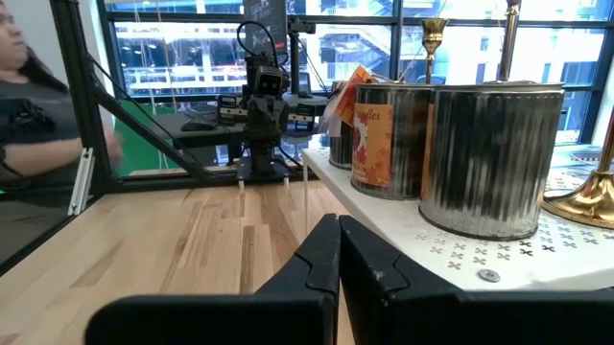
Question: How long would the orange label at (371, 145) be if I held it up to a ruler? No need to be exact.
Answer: My estimate is 66 mm.

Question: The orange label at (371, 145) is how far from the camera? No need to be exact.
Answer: Maybe 253 mm.

